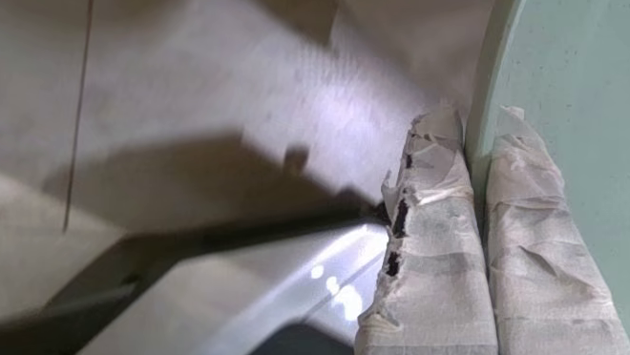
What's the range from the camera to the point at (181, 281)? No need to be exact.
About 46 cm.

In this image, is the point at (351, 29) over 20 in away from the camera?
Yes.

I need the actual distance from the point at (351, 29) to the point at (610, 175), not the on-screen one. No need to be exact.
About 56 cm.

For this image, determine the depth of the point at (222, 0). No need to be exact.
About 65 cm.

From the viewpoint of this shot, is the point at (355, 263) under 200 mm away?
No.

